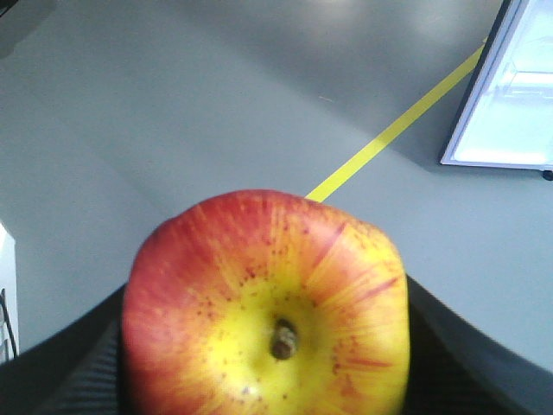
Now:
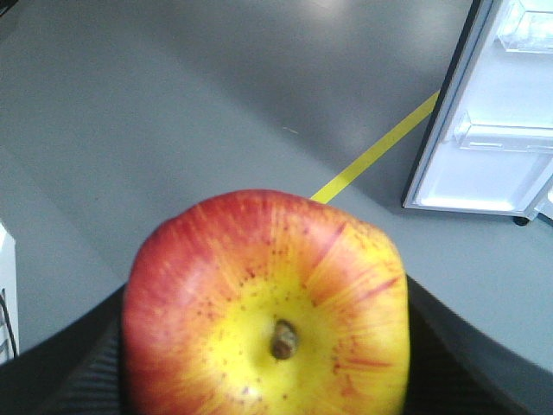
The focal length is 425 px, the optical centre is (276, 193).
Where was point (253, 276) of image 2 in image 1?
moved
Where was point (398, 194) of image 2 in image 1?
[436, 151]
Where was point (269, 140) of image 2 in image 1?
[307, 107]
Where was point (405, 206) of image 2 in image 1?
[443, 162]
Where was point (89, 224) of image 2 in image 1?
[145, 183]
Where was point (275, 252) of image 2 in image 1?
moved
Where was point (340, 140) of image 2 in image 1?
[375, 106]
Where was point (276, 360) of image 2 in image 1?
moved
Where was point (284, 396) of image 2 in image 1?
moved
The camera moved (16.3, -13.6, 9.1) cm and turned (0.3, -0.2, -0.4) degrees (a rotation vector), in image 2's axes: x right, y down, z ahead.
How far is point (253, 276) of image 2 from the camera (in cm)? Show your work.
Same point in image 1: it moved, so can't triangulate
Estimated depth ≈ 9.5 cm
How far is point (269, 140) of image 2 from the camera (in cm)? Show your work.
Same point in image 1: (307, 107)
Lens distortion: small
With the camera's turn undone = (307, 107) rotated by (-0.3, 0.2, 0.4) degrees = (309, 110)
Shift in x = 309 - 269 = 40 px
Pixels from centre = 309 - 276 = 33 px
Depth = (focal length * move right - pixels from centre * move ahead) / shift = (425 * 16.3 - 33 * 9.1) / 40 = (6927.5 - 300.3) / 40 = 6627.2 / 40 = 165.7 cm
